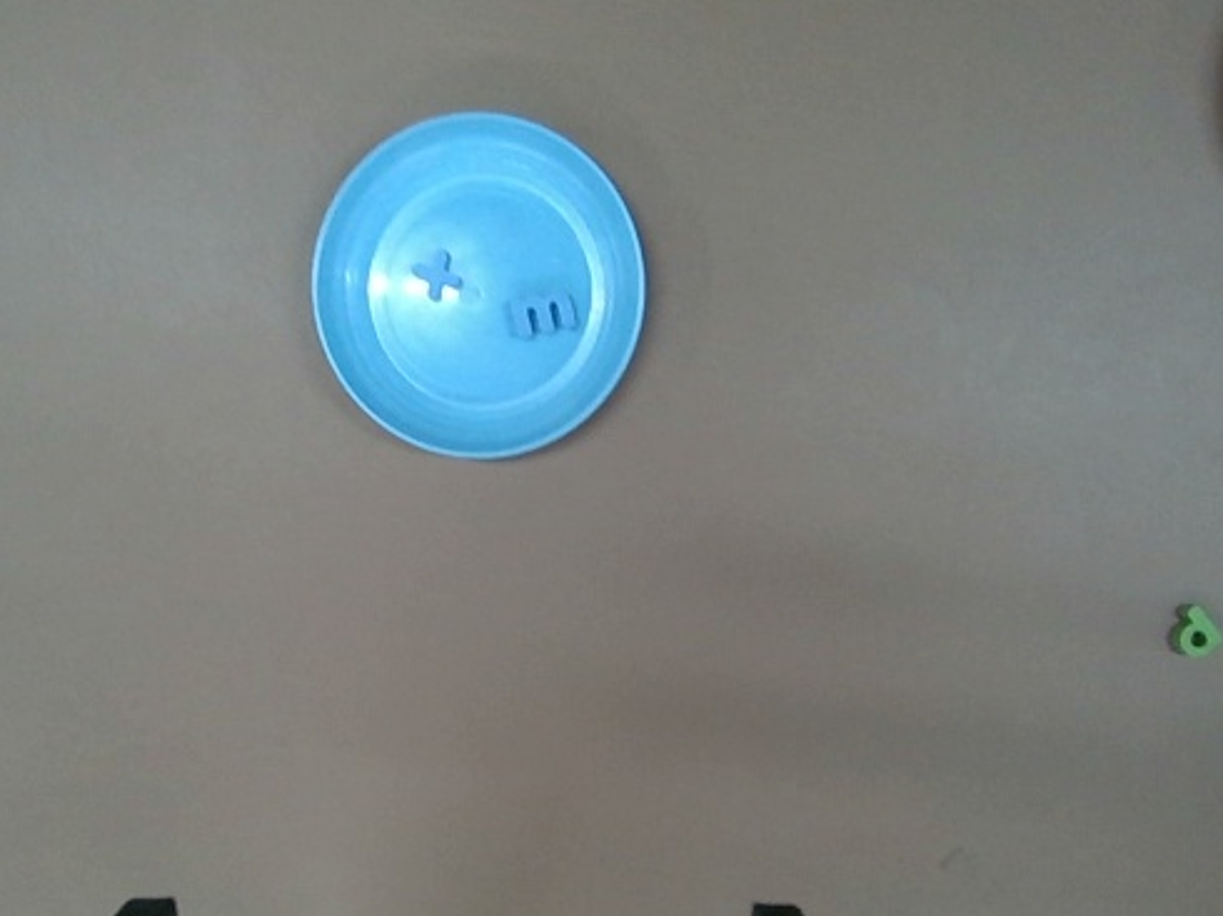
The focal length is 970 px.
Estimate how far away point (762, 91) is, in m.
0.576
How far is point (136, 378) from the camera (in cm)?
61.6
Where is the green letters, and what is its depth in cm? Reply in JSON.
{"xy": [1199, 632], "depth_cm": 63.4}
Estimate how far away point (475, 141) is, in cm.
56.7
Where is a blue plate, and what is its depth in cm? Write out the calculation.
Position in the image: (465, 393)
Edge pixels: (479, 113), (479, 458)
Size in pixels = 458 - 113 = 345 px
Physical size ≈ 19.9 cm
Distance from the camera = focal length · physical size / size in pixels = 970 · 19.9 / 345 = 56.0 cm
